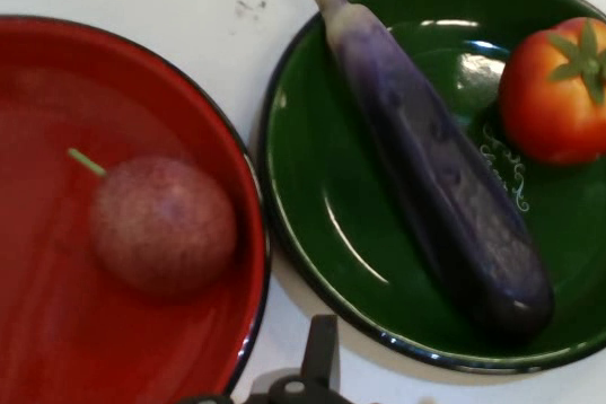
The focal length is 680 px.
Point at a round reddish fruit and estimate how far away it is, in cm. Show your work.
Location: (161, 226)
Edge pixels: (91, 212), (237, 241)
Apparent size = √((237 - 91)² + (241 - 212)²) = 149 px
Physical size ≈ 6.2 cm
Depth = focal length × physical size / apparent size = 680 × 6.2 / 149 = 28.3 cm
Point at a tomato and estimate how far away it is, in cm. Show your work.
Location: (574, 90)
Edge pixels: (543, 32), (604, 154)
Apparent size = √((604 - 543)² + (154 - 32)²) = 136 px
Physical size ≈ 6.8 cm
Depth = focal length × physical size / apparent size = 680 × 6.8 / 136 = 34.0 cm
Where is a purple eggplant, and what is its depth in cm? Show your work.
Location: (446, 165)
Edge pixels: (389, 180), (468, 137)
Apparent size = √((468 - 389)² + (180 - 137)²) = 90 px
Physical size ≈ 4.5 cm
Depth = focal length × physical size / apparent size = 680 × 4.5 / 90 = 34.0 cm
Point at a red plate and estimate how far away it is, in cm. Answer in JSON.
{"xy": [68, 340], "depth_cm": 31.9}
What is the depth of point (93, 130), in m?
0.351
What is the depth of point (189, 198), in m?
0.293
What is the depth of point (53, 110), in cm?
35.2
